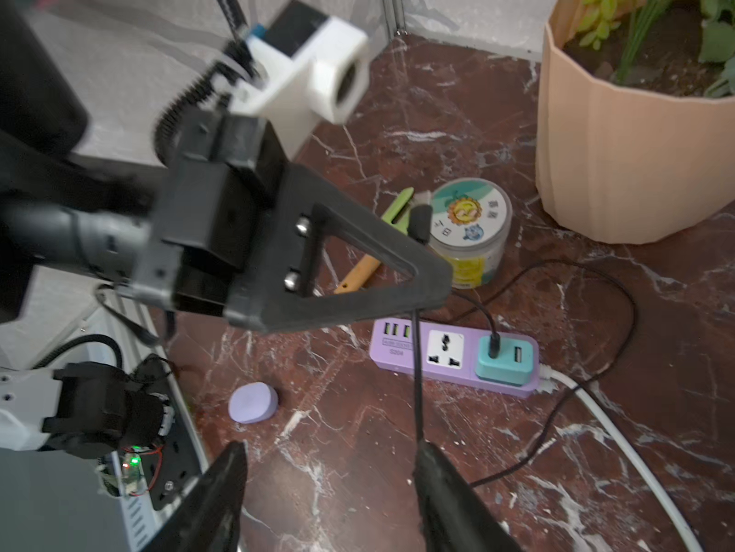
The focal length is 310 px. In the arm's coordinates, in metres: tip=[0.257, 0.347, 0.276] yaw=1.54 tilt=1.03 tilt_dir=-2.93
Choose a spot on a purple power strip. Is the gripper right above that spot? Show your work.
Purple power strip: at (451, 355)
Where the gripper would land: (425, 466)
Offset right in the image: about 0.041 m
Offset up in the image: about 0.091 m
Image right, in the arm's axes = (cos(yaw), sin(yaw)) = (cos(1.54), sin(1.54)) = (0.031, 1.000)
Image up, in the arm's axes = (-sin(yaw), cos(yaw)) = (-1.000, 0.031)
Move = offset right * image right + offset up * image up = 0.041 * (0.031, 1.000) + 0.091 * (-1.000, 0.031) = (-0.090, 0.044) m
Goal = tip + move = (0.257, 0.347) + (-0.090, 0.044) = (0.167, 0.391) m
Distance to move = sqrt((-0.090)^2 + 0.044^2) = 0.100 m
Lined up (within 0.02 m)? 0.100 >= 0.02, so no
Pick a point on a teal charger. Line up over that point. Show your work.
Teal charger: at (504, 359)
Where the gripper would land: (425, 466)
Offset right in the image: about 0.081 m
Offset up in the image: about 0.072 m
Image right, in the arm's axes = (cos(yaw), sin(yaw)) = (cos(1.54), sin(1.54)) = (0.031, 1.000)
Image up, in the arm's axes = (-sin(yaw), cos(yaw)) = (-1.000, 0.031)
Move = offset right * image right + offset up * image up = 0.081 * (0.031, 1.000) + 0.072 * (-1.000, 0.031) = (-0.069, 0.083) m
Goal = tip + move = (0.257, 0.347) + (-0.069, 0.083) = (0.188, 0.430) m
Distance to move = sqrt((-0.069)^2 + 0.083^2) = 0.108 m
Already lined up (within 0.02 m)? 0.108 >= 0.02, so no
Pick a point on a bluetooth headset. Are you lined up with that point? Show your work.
Bluetooth headset: at (253, 403)
Where the gripper would land: (425, 466)
Offset right in the image: about -0.190 m
Offset up in the image: about 0.061 m
Image right, in the arm's axes = (cos(yaw), sin(yaw)) = (cos(1.54), sin(1.54)) = (0.031, 1.000)
Image up, in the arm's axes = (-sin(yaw), cos(yaw)) = (-1.000, 0.031)
Move = offset right * image right + offset up * image up = -0.190 * (0.031, 1.000) + 0.061 * (-1.000, 0.031) = (-0.067, -0.188) m
Goal = tip + move = (0.257, 0.347) + (-0.067, -0.188) = (0.190, 0.159) m
Distance to move = sqrt((-0.067)^2 + (-0.188)^2) = 0.200 m
Lined up (within 0.02 m)? 0.200 >= 0.02, so no
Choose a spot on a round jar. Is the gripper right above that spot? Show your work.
Round jar: at (469, 224)
Where the gripper would land: (425, 466)
Offset right in the image: about 0.079 m
Offset up in the image: about 0.193 m
Image right, in the arm's axes = (cos(yaw), sin(yaw)) = (cos(1.54), sin(1.54)) = (0.031, 1.000)
Image up, in the arm's axes = (-sin(yaw), cos(yaw)) = (-1.000, 0.031)
Move = offset right * image right + offset up * image up = 0.079 * (0.031, 1.000) + 0.193 * (-1.000, 0.031) = (-0.191, 0.085) m
Goal = tip + move = (0.257, 0.347) + (-0.191, 0.085) = (0.066, 0.432) m
Distance to move = sqrt((-0.191)^2 + 0.085^2) = 0.209 m
Lined up (within 0.02 m)? 0.209 >= 0.02, so no
